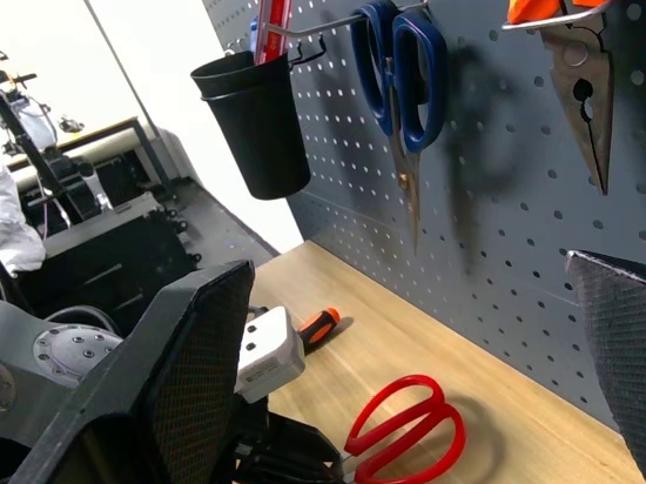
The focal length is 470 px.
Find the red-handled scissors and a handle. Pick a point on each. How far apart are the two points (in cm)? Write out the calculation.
Red-handled scissors: at (435, 410), depth: about 35.7 cm
Handle: at (416, 34), depth: about 22.2 cm
Gap in the image plane: about 23.2 cm
Depth gap = 35.7 - 22.2 = 13.5 cm
Total distance = sqrt(gap in the image plane^2 + depth gap^2) = sqrt(23.2^2 + 13.5^2) = 26.8 cm
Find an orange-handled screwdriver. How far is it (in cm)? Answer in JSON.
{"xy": [320, 325], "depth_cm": 50.4}
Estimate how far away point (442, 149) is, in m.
0.31
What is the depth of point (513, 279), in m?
0.32
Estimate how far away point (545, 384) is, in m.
0.35
